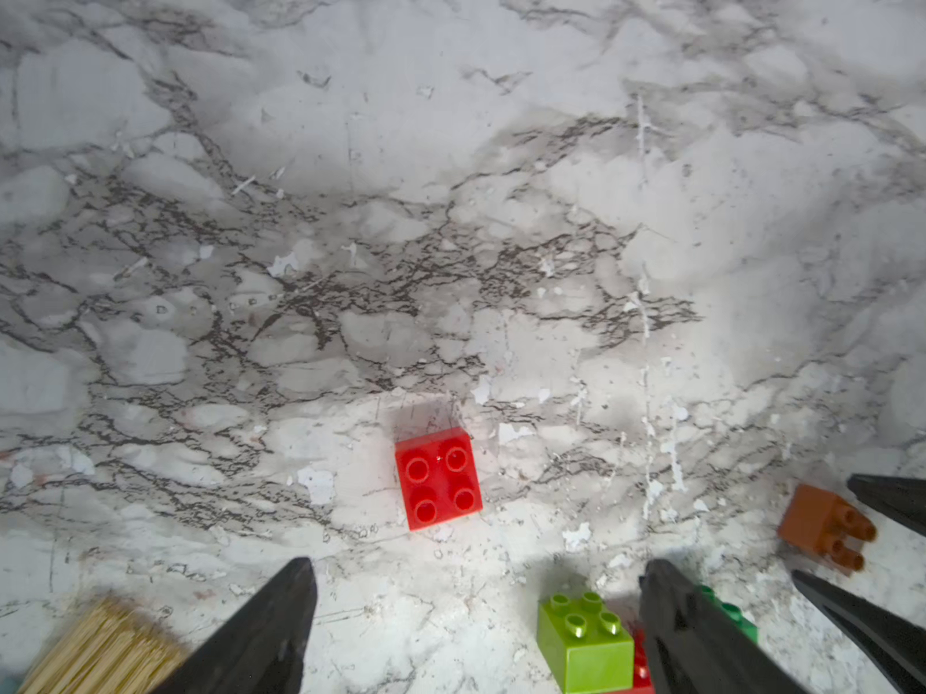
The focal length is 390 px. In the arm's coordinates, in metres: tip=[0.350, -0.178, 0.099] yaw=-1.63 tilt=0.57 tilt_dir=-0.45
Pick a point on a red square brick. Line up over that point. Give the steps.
Red square brick: at (437, 479)
Where the gripper would land: (438, 495)
Offset right in the image ≈ 0.000 m
Offset up in the image ≈ 0.006 m
Image right, in the arm's axes = (cos(yaw), sin(yaw)) = (cos(-1.63), sin(-1.63)) = (-0.059, -0.998)
Image up, in the arm's axes = (-sin(yaw), cos(yaw)) = (0.998, -0.059)
Move = offset right × image right + offset up × image up = 0.000 × (-0.059, -0.998) + 0.006 × (0.998, -0.059) = (0.006, 0.000) m
New position = tip + move = (0.350, -0.178) + (0.006, 0.000) = (0.356, -0.178) m
Distance to move = √(0.006² + 0.000²) = 0.006 m
Lined up to begin with (within 0.02 m)? 0.006 < 0.02, so yes
